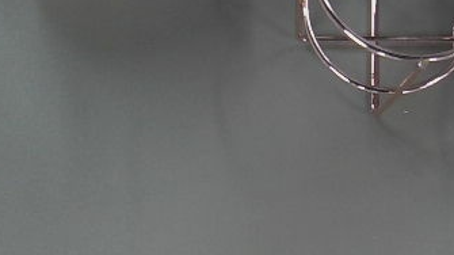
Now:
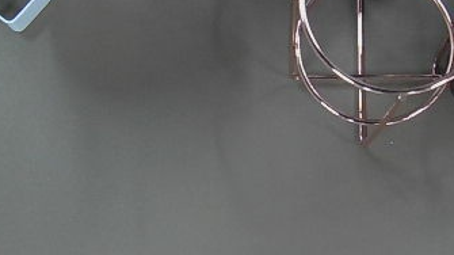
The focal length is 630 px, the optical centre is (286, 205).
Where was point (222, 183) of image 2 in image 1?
[222, 154]
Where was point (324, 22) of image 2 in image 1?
out of view
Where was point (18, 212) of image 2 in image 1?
[2, 181]
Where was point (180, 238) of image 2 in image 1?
[176, 211]
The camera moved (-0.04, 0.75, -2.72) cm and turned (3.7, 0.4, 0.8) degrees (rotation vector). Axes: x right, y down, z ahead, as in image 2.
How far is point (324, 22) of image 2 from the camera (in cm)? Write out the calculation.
Match in image 1: out of view, so can't triangulate
Depth: about 39.8 cm
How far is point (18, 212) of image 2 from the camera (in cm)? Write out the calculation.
Match in image 1: (2, 181)
Lens distortion: small
Corrected for the turn = (2, 181) rotated by (-3.7, -0.4, -0.8) degrees = (-3, 226)
Shift in x = -3 - 18 = -21 px
Pixels from centre = -3 - 286 = -289 px
Depth = (focal length * move right - pixels from centre * move ahead) / shift = (630 * (-0.04) - (-289) * (-2.72)) / (-21) = (-25.2 - 786.08) / (-21) = -811.28 / (-21) = 38.6 cm
